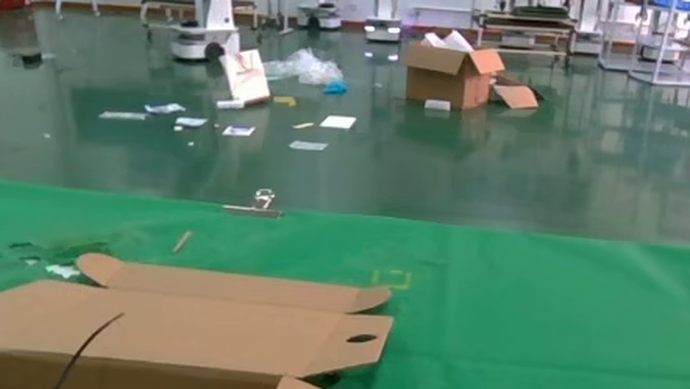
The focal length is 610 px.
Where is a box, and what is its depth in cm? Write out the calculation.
Pixel: (448, 75)
Edges: (408, 72), (490, 81)
Size in pixels = sqrt((490 - 408)^2 + (81 - 72)^2) = 82 px
Real size ≈ 56.2 cm
Depth = focal length * real size / size in pixels = 610 * 56.2 / 82 = 418.1 cm
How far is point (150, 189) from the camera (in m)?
2.664
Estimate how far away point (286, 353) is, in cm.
44.6
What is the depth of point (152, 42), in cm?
514.1
